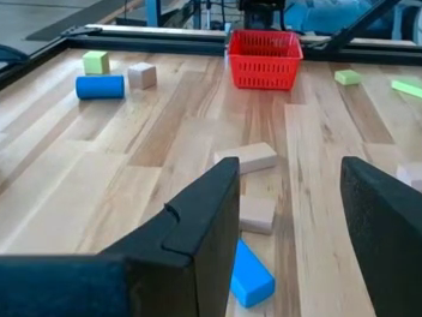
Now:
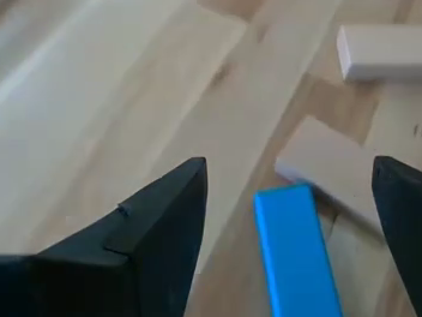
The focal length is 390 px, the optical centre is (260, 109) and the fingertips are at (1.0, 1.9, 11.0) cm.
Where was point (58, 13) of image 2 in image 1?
[38, 190]
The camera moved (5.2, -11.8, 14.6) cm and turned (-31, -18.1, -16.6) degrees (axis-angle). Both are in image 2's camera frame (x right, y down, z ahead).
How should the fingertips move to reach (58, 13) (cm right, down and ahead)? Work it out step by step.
Same point in image 1: (38, 190)
Lens distortion: small
Corrected for the turn = (38, 190) rotated by (31, 18.1, 16.6) degrees = (189, -71)
Disparity in x = 189 - 58 = 131 px
Pixels from centre = 189 - 260 = -71 px
Depth = (focal length · move right - pixels from centre · move ahead) / disparity = (390 · 5.2 - (-71) · 14.6) / 131 = (2028 - (-1036.6)) / 131 = 3064.6 / 131 = 23.4 cm
Right of the camera ≈ -12.3 cm
Down from the camera ≈ -5.8 cm
Offset = (right, down, depth) - fingertips = (-12.3, -5.8, 23.4) - (1.0, 1.9, 11.0) = (-13.3, -7.7, 12.4) cm
Between the fingers? no
